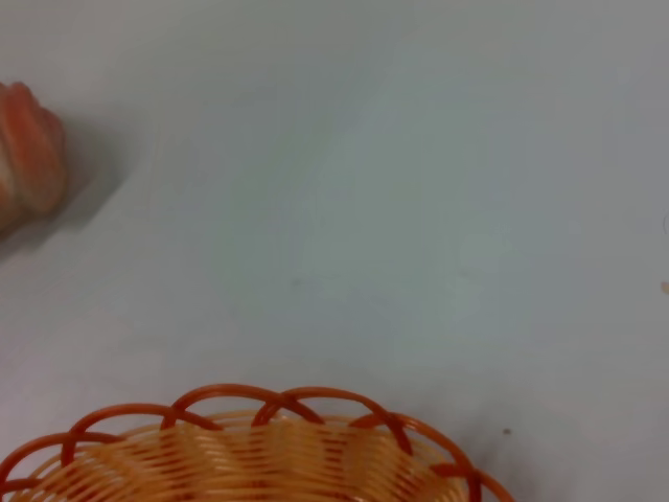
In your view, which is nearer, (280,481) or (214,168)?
(280,481)

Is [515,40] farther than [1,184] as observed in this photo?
Yes

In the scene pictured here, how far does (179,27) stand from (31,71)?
7.3 cm

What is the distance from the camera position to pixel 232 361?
23.8 centimetres

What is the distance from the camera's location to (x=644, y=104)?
0.872ft

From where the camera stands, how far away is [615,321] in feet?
0.76

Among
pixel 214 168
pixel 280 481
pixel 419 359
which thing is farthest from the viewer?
pixel 214 168

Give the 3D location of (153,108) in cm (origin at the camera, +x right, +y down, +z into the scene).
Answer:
(-8.6, -6.6, 29.0)

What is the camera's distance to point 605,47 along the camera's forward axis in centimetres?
27.9

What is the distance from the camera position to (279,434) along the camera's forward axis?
0.646ft

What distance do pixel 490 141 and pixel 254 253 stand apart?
109mm

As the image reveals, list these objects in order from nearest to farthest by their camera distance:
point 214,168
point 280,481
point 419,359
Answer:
point 280,481, point 419,359, point 214,168

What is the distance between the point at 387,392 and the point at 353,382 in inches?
0.50

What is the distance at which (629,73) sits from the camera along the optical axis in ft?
0.89

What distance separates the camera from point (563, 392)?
22.3 cm

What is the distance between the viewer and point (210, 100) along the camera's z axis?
0.29 meters

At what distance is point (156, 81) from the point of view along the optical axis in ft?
0.97

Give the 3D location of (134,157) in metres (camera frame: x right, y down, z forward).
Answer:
(-0.091, -0.042, 0.280)

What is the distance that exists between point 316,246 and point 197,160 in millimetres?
68

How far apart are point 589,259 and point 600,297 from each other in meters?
0.01

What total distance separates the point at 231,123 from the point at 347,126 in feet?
0.17

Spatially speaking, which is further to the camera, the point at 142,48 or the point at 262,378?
the point at 142,48

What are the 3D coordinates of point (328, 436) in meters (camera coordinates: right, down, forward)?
(-0.004, 0.057, 0.196)
